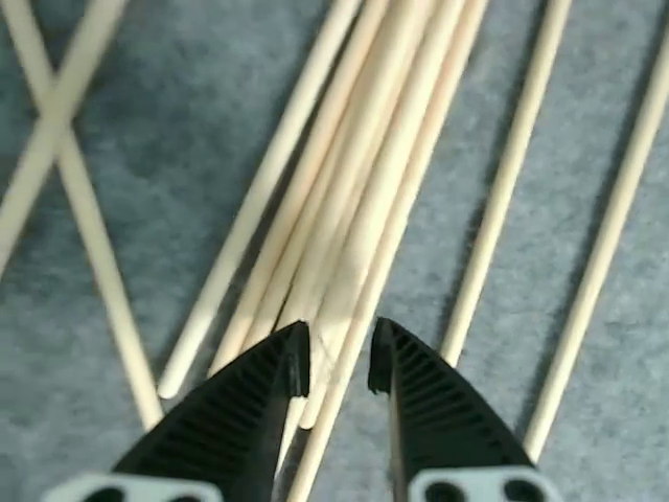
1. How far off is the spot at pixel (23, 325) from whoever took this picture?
Around 0.131 meters
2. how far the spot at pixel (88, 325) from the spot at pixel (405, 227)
Around 0.094 meters
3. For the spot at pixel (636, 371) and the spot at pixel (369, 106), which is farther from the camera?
The spot at pixel (636, 371)
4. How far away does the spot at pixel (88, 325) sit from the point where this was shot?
Around 0.133 meters
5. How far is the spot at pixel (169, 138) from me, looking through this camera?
Around 0.130 meters
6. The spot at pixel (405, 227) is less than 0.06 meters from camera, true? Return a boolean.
False
